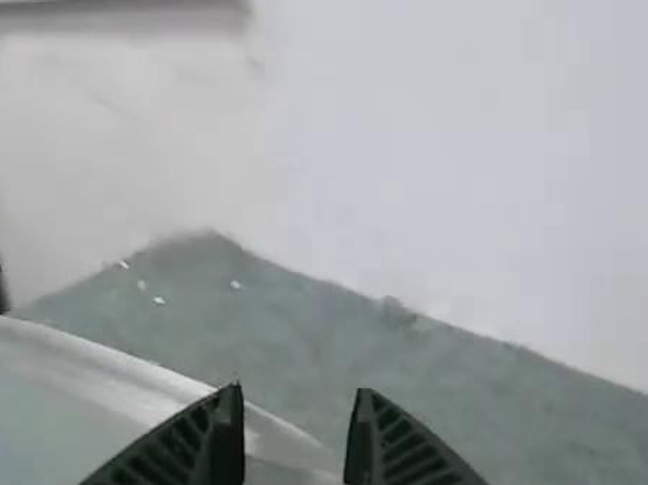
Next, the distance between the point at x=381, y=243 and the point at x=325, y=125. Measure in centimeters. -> distance from the point at x=381, y=243 to the point at x=325, y=125 is roughly 11 cm
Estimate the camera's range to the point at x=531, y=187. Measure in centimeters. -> The camera is separated from the point at x=531, y=187 by 43 cm.
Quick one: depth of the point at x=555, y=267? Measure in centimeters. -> The point at x=555, y=267 sits 43 cm from the camera.
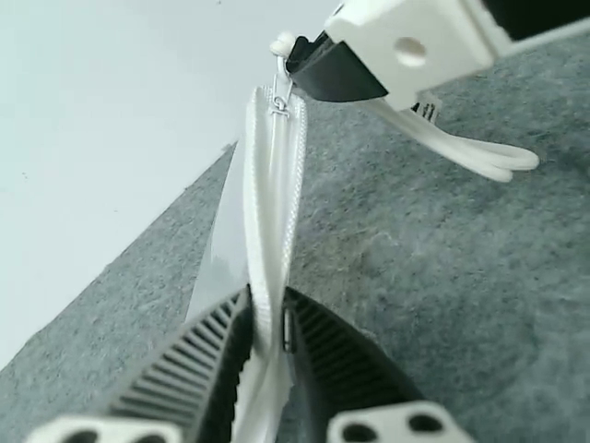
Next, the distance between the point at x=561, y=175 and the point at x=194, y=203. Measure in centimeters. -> distance from the point at x=561, y=175 to the point at x=194, y=203 is roughly 31 cm
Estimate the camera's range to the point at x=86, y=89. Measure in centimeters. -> The camera is separated from the point at x=86, y=89 by 41 cm.
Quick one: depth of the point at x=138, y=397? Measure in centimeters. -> The point at x=138, y=397 sits 8 cm from the camera.
